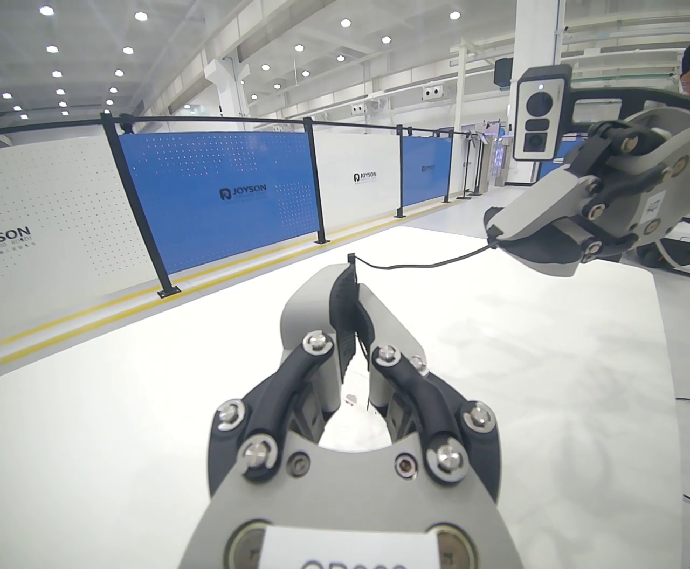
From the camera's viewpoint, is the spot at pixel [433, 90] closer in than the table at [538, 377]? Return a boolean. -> false
